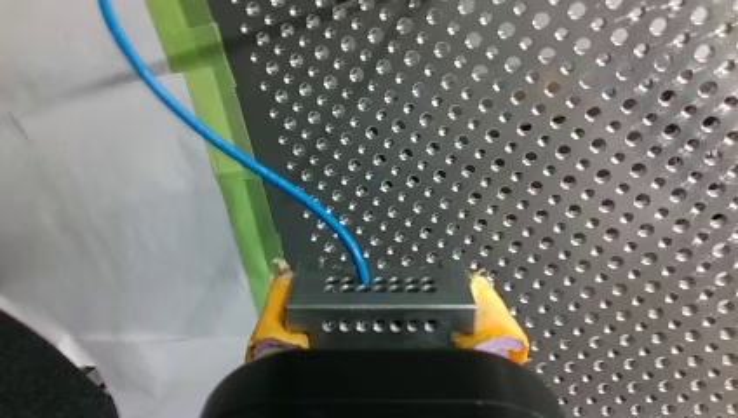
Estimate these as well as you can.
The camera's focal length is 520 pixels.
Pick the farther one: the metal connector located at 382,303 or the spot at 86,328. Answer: Probably the spot at 86,328.
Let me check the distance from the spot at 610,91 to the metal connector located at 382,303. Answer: Best guess: 0.266 metres.
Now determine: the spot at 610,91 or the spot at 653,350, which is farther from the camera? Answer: It's the spot at 653,350.
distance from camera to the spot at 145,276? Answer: It's about 0.506 metres away.
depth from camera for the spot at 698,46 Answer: It's 0.289 metres away.
